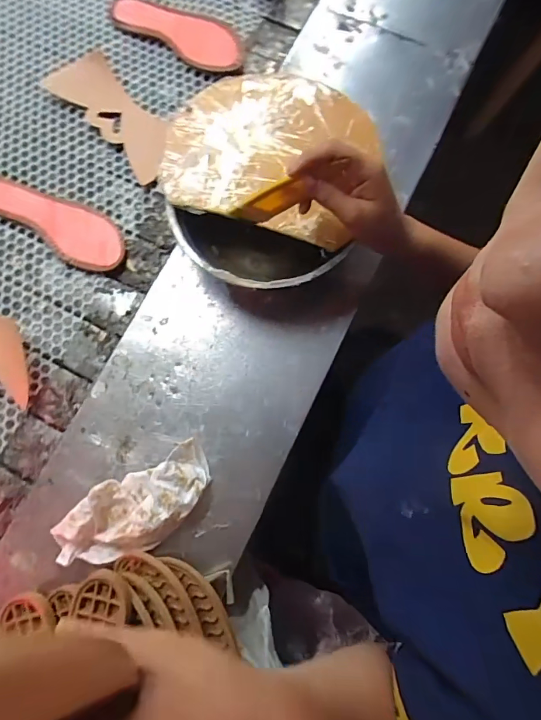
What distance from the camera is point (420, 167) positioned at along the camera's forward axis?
1.798 ft

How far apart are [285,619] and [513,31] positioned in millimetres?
1577

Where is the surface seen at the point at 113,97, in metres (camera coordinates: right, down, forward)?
(-0.222, -0.371, 0.585)

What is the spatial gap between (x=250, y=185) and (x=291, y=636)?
0.675 metres

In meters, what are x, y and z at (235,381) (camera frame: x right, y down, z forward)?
(-0.040, 0.025, 0.475)

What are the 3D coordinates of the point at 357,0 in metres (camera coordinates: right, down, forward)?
(0.126, -0.524, 0.603)

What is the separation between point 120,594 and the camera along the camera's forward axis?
0.383 m

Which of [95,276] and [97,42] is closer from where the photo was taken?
[95,276]

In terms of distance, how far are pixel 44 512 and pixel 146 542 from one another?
4.60 inches

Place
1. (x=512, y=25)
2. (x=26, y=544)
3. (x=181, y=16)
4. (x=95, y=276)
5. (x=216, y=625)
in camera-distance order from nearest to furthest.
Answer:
(x=216, y=625)
(x=26, y=544)
(x=95, y=276)
(x=181, y=16)
(x=512, y=25)

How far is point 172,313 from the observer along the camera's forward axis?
497 mm

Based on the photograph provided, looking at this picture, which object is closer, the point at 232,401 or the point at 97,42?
the point at 232,401

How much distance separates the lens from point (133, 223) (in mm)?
557

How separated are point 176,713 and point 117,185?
57.3cm

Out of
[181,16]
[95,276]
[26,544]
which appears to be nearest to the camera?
[26,544]

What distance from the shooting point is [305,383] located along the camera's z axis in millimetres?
474

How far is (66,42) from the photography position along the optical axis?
0.612 metres

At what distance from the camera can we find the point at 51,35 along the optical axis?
614 millimetres

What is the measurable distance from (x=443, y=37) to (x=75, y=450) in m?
0.738

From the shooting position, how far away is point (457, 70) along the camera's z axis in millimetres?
571

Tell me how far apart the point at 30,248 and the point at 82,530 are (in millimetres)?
365

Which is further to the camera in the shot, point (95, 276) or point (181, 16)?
point (181, 16)

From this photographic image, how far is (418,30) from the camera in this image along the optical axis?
0.594 m
